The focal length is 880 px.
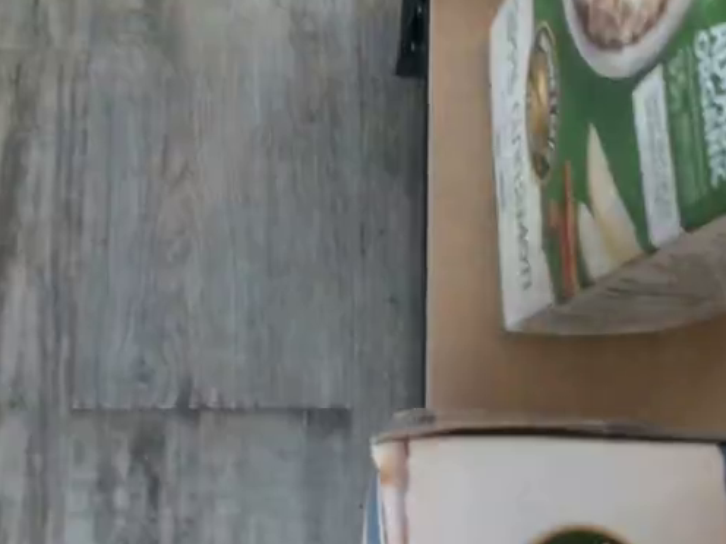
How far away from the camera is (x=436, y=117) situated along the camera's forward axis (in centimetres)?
36.7

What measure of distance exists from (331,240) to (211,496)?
13.5cm

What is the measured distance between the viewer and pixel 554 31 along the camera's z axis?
0.266 meters

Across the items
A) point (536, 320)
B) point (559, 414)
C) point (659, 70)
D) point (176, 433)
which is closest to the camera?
point (659, 70)

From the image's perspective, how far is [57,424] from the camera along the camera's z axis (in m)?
0.413

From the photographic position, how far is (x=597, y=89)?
0.749ft

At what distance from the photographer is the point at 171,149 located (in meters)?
0.443

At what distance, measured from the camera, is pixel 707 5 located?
17.0cm

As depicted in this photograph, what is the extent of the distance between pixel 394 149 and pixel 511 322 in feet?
0.481

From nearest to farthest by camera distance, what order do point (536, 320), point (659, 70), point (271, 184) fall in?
point (659, 70) < point (536, 320) < point (271, 184)

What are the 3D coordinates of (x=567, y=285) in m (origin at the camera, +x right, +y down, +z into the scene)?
(0.061, 0.004, 0.261)

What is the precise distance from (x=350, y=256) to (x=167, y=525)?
15.3 cm

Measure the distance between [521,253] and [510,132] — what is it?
0.047m

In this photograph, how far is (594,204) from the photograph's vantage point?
23.3cm

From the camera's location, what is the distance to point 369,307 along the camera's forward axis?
1.408 ft

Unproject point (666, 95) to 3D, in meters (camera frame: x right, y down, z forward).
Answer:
(0.064, -0.037, 0.188)

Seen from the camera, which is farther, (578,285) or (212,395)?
(212,395)

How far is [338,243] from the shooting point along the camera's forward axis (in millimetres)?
435

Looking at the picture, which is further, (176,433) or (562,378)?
(176,433)

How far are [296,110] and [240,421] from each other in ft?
0.517

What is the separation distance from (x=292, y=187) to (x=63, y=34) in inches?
5.46

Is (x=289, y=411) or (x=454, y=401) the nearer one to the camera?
(x=454, y=401)

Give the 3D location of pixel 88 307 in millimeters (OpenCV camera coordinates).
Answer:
(-131, 17, 425)
